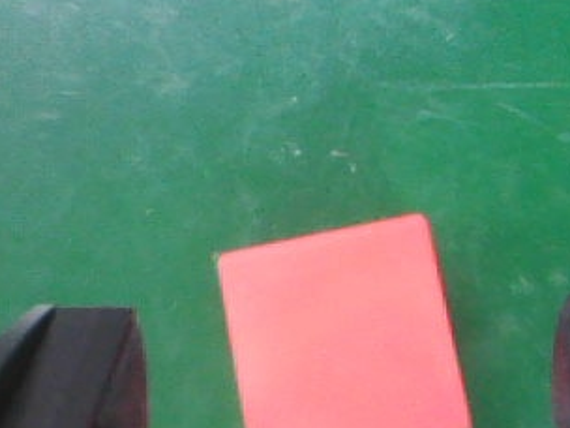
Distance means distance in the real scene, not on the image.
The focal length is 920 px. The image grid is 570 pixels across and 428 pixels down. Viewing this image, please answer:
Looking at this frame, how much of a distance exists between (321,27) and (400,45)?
17mm

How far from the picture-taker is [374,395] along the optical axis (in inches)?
6.02

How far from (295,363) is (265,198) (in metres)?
0.05

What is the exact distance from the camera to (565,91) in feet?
0.62

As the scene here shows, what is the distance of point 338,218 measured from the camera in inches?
7.47

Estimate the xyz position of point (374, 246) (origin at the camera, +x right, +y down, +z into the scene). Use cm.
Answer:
(1.5, 0.5, 15.4)

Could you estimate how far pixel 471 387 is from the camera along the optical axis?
0.613 ft

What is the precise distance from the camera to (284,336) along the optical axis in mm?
155

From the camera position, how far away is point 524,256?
7.37 inches

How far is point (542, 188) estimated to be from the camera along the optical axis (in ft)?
0.62

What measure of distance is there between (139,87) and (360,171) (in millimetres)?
49

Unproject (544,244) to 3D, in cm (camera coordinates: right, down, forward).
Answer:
(5.3, 0.6, 18.7)

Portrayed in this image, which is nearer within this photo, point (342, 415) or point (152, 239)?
point (342, 415)

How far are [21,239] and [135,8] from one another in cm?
5.3

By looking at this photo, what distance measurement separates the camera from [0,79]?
19.6 cm

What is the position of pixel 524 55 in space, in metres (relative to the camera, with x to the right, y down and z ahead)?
(0.050, -0.033, 0.190)

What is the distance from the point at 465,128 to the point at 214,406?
2.96 inches

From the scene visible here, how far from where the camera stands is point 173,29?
0.637ft

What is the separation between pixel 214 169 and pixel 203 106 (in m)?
0.01

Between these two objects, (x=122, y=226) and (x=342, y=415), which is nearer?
(x=342, y=415)
